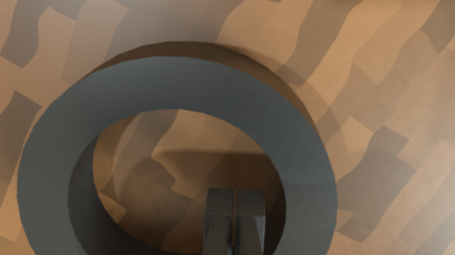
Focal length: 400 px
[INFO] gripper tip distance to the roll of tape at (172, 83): 2.3 inches
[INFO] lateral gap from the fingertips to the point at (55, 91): 2.7 inches to the left
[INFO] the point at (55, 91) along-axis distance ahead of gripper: 0.5 inches
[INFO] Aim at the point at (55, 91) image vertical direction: Up
